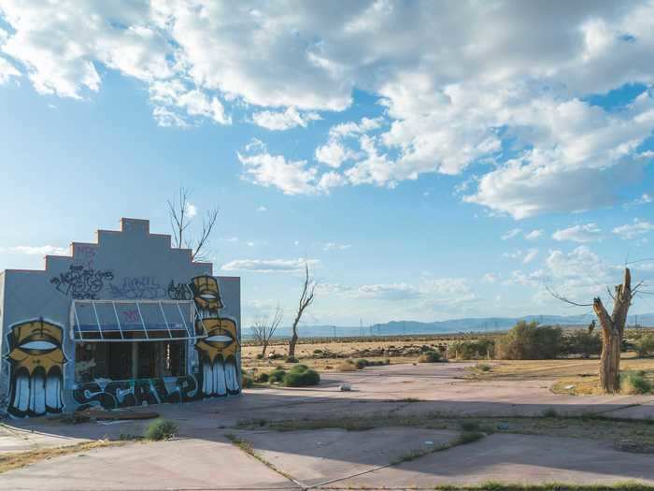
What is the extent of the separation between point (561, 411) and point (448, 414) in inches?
111

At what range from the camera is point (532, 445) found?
37.1 feet

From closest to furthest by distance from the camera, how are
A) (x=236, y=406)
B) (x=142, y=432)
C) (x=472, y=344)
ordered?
(x=142, y=432) → (x=236, y=406) → (x=472, y=344)

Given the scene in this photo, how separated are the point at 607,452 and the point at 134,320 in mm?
16668

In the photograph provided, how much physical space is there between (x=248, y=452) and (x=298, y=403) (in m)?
9.23

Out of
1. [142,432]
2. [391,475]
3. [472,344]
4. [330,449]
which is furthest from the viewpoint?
[472,344]

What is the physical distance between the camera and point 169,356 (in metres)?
25.1

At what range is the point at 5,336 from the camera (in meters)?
19.7

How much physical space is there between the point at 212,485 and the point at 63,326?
13524mm

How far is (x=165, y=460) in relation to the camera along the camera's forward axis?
37.2ft

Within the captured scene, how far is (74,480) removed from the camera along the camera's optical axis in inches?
391

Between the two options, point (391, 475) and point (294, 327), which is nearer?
point (391, 475)

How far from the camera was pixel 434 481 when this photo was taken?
29.9ft

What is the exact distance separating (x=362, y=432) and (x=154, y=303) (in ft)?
39.3

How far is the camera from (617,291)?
20.5 meters

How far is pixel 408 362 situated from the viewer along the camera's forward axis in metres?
46.5

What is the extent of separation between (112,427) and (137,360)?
28.3 feet

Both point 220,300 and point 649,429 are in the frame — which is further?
point 220,300

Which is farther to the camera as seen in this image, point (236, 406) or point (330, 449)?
point (236, 406)

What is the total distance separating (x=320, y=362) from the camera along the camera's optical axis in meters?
51.4

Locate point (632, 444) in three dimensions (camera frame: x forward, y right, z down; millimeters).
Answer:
(10844, 5308, 3463)

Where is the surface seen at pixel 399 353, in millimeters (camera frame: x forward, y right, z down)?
(61688, 7168, 10636)

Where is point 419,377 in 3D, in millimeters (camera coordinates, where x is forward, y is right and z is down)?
(30891, 4562, 6530)
